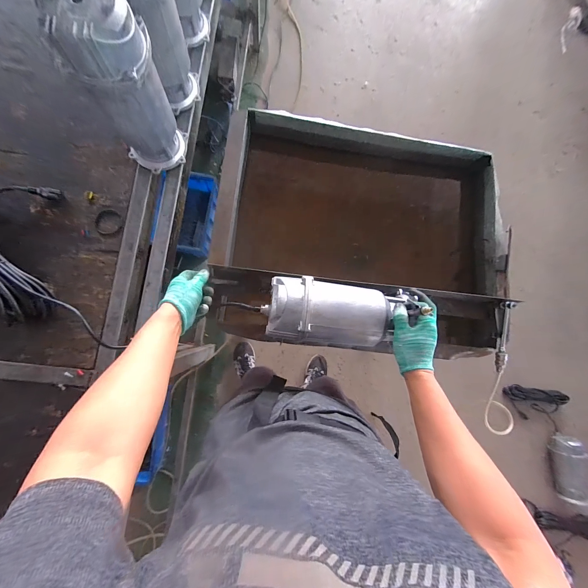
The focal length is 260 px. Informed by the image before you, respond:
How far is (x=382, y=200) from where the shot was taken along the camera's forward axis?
83.2cm

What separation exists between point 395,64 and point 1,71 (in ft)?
6.601

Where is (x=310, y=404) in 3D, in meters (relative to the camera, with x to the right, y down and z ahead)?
(0.028, 0.181, 0.424)

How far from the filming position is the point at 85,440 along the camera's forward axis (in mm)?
279

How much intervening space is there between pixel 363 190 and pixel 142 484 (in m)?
1.584

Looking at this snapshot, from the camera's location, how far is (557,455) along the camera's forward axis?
142.6 cm

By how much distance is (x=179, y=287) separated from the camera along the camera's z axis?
49.5cm

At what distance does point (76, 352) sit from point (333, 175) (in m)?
0.793

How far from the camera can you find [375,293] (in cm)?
54.0

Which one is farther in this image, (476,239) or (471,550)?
(476,239)

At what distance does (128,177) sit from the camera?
0.627 m

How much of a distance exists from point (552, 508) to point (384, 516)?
6.806 feet

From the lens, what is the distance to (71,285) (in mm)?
595

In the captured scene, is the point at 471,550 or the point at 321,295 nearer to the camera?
the point at 471,550

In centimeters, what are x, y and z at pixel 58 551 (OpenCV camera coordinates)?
(-17.2, 18.8, 19.0)

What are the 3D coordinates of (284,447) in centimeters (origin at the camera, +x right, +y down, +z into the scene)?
(-1.1, 19.2, 32.4)

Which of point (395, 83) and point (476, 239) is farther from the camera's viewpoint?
point (395, 83)

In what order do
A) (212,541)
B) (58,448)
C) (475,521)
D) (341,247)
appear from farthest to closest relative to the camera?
(341,247) → (475,521) → (58,448) → (212,541)

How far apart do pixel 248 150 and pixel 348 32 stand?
178.3 cm

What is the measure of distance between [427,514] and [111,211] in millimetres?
782

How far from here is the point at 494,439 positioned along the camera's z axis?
156.9 centimetres

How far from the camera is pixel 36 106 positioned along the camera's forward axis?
0.640 m

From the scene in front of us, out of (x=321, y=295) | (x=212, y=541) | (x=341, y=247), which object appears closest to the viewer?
(x=212, y=541)
